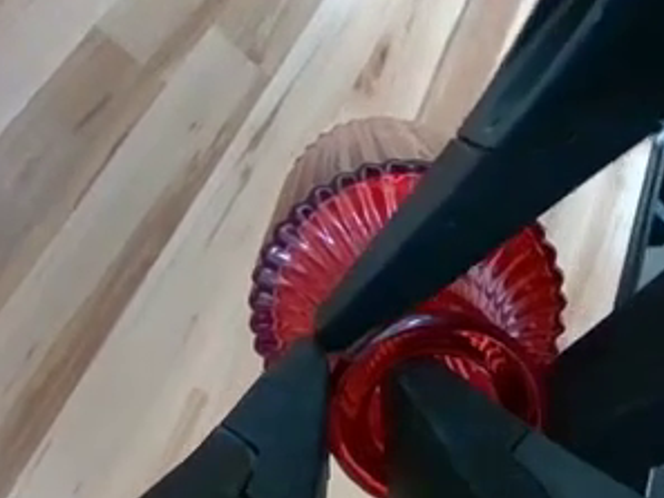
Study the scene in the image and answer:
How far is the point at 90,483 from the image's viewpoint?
30.0 cm

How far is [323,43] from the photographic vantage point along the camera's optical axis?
43.1 cm

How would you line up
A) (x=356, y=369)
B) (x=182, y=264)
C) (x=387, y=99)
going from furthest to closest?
(x=387, y=99) → (x=182, y=264) → (x=356, y=369)

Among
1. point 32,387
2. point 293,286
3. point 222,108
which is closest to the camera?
point 293,286

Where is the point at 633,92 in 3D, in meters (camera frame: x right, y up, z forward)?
(0.036, 0.019, 0.087)

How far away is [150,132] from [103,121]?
0.024 meters

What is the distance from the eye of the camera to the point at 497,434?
74 millimetres

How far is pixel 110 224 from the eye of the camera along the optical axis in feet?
1.074

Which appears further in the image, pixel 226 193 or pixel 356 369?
pixel 226 193

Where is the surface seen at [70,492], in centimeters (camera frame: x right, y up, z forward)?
(-10.9, -10.1, 29.5)

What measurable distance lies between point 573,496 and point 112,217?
29.5cm

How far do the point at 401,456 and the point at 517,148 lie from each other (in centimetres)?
4.1

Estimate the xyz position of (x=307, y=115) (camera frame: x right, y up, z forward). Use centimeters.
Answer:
(-1.5, 7.6, 41.2)

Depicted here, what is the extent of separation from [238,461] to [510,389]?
1.91 inches

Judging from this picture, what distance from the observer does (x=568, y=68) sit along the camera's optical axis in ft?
0.286

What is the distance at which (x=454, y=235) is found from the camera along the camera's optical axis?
0.311 ft

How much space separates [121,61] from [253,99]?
0.075 metres

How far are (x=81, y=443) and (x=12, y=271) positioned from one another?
0.257 ft

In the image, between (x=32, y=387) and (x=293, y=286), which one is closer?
(x=293, y=286)

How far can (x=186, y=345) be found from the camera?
340 millimetres

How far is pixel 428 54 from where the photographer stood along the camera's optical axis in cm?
48.9

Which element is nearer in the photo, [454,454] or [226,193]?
[454,454]

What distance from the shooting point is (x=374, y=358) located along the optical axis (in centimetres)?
9.9
